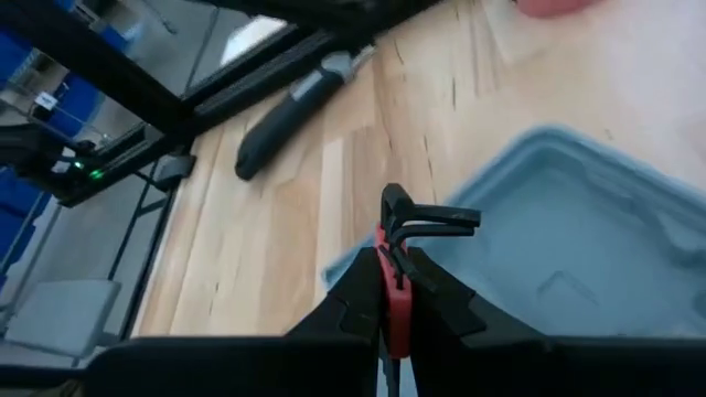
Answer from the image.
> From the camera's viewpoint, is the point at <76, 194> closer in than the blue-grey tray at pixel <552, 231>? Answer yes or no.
no
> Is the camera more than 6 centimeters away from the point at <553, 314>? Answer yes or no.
yes
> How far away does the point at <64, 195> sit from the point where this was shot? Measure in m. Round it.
It's roughly 0.51 meters from the lens.
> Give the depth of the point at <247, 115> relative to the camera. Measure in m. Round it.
About 0.36 meters.
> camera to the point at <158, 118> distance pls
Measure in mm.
Roughly 369 millimeters from the viewpoint.
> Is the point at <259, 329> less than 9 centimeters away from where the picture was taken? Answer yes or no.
no
